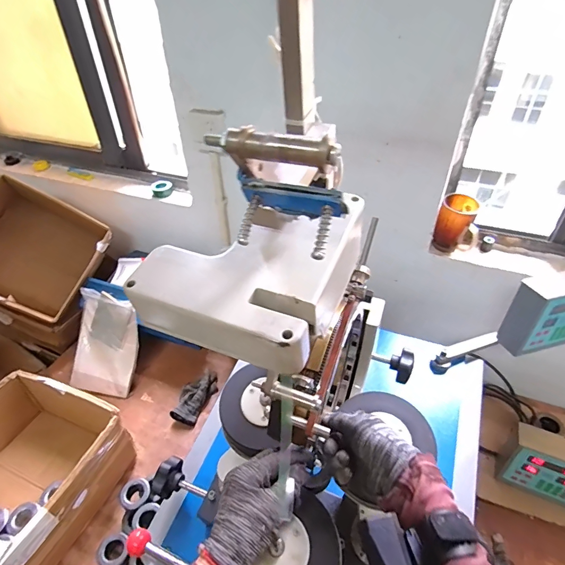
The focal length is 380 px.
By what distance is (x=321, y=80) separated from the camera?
0.727 metres

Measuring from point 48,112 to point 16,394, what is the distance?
2.981 feet

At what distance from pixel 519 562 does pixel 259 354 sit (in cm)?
86.7

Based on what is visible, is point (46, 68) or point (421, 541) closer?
point (421, 541)

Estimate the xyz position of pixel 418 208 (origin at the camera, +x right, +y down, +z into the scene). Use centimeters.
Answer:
(29.7, -16.1, 82.6)

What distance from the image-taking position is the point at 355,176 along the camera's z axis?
84.6 cm

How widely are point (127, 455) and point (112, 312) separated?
0.366m

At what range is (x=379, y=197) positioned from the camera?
2.773 feet

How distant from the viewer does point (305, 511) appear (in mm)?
429

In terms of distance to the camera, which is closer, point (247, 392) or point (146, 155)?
point (247, 392)

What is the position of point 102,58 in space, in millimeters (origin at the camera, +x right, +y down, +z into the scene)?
(-495, -616, 1035)

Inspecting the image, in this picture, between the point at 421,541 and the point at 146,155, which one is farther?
the point at 146,155

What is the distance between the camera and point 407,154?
0.776 m

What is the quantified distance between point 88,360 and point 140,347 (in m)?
0.144

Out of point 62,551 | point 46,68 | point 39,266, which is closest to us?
point 62,551

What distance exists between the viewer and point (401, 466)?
1.215 feet

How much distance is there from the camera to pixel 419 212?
829mm

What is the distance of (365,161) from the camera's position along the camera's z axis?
2.673 feet

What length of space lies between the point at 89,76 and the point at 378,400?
3.799 feet

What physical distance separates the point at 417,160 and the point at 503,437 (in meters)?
0.684

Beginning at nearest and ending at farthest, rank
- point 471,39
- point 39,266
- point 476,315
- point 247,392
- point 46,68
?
point 247,392 < point 471,39 < point 476,315 < point 46,68 < point 39,266

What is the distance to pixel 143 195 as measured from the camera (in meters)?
1.174

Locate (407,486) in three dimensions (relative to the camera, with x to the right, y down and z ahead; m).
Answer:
(0.119, 0.194, 0.359)
